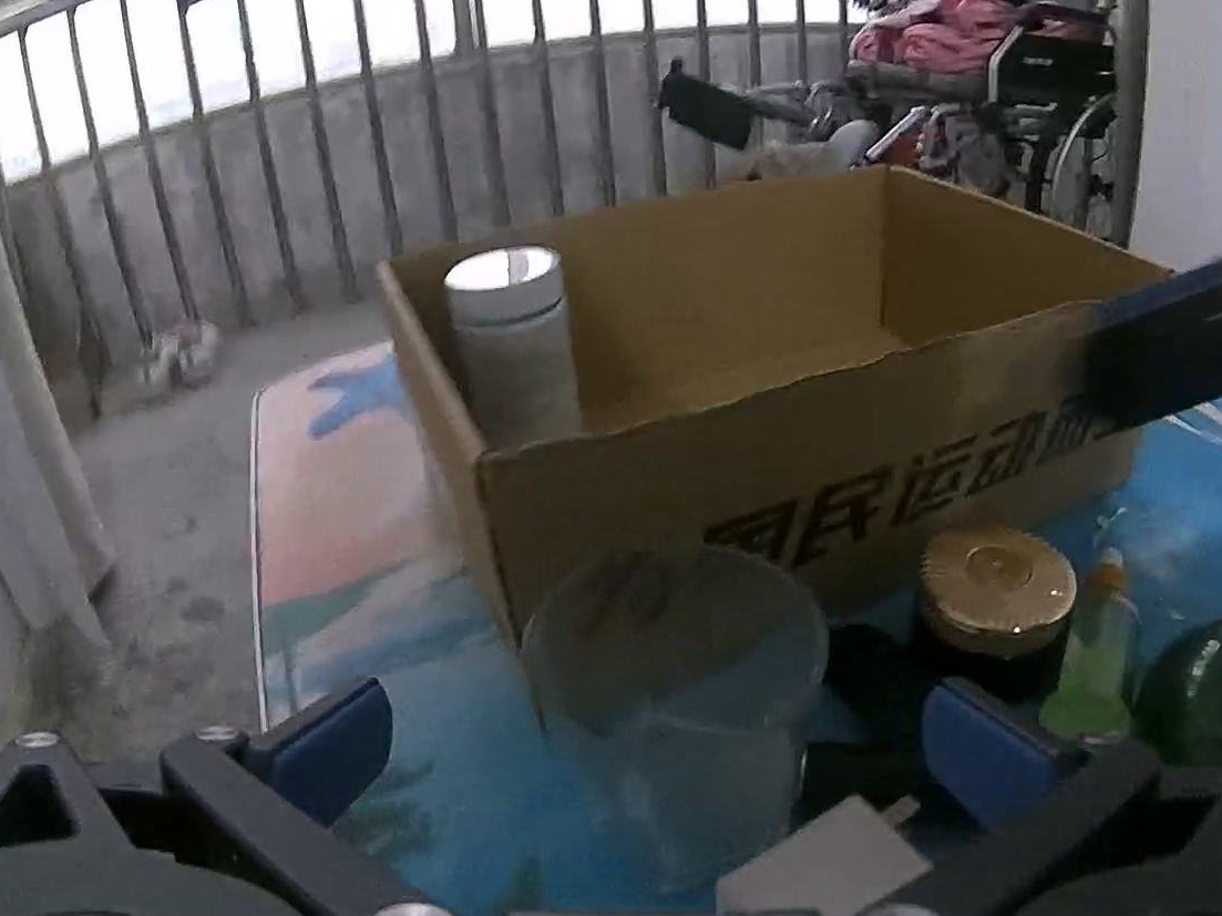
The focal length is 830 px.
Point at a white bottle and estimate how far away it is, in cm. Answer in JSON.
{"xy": [505, 298], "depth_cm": 34.4}
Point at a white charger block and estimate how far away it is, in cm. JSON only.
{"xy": [838, 863], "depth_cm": 20.1}
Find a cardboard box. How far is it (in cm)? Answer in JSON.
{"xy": [813, 403], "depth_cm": 24.1}
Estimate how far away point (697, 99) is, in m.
1.570
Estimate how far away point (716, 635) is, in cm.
24.4
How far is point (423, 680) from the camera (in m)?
0.306
